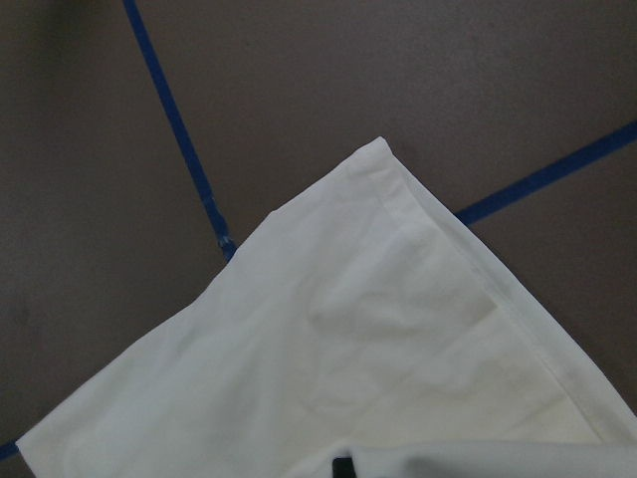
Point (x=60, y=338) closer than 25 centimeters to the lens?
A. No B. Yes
A. No
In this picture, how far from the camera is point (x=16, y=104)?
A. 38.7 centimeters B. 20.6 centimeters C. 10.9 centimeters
A. 38.7 centimeters
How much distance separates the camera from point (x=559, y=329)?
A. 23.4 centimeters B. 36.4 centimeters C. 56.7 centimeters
A. 23.4 centimeters
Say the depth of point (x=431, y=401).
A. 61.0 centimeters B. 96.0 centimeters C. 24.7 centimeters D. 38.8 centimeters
C. 24.7 centimeters
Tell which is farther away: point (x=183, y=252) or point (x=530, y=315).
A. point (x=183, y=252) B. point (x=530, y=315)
A. point (x=183, y=252)
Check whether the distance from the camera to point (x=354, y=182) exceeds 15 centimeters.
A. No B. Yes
B. Yes
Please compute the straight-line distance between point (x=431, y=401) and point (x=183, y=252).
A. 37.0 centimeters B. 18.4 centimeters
B. 18.4 centimeters
